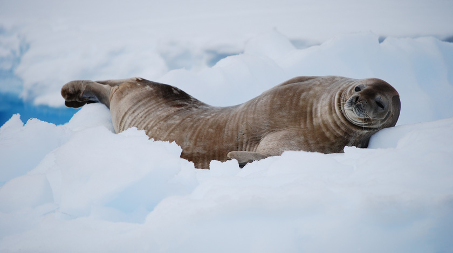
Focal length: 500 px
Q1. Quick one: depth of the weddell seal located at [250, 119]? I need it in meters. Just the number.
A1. 3.6

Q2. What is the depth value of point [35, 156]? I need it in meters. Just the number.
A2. 3.2

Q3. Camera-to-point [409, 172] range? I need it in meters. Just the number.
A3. 2.1

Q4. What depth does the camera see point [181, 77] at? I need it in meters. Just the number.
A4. 5.3

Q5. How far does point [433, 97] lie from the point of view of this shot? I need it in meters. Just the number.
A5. 5.1

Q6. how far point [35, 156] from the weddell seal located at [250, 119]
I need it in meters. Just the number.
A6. 1.5

